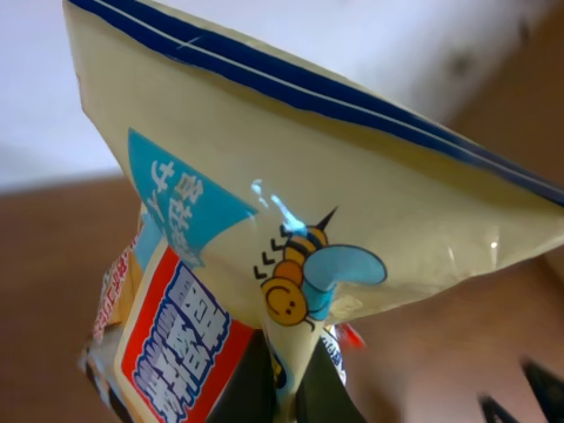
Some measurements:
(1) So how much further back is the surface at (445,364) than the surface at (7,60), then?
Options: 122 mm | 221 mm
Solution: 221 mm
